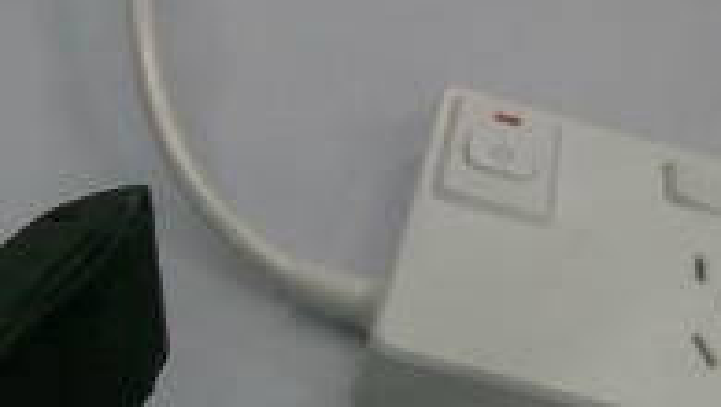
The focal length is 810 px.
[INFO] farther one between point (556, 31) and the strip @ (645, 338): Point (556, 31)
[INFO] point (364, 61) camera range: 26 cm
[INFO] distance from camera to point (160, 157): 22 cm
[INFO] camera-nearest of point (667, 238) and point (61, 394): Point (61, 394)
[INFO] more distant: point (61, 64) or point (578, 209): Point (61, 64)
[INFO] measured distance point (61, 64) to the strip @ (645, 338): 18 cm
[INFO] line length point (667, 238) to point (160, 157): 13 cm
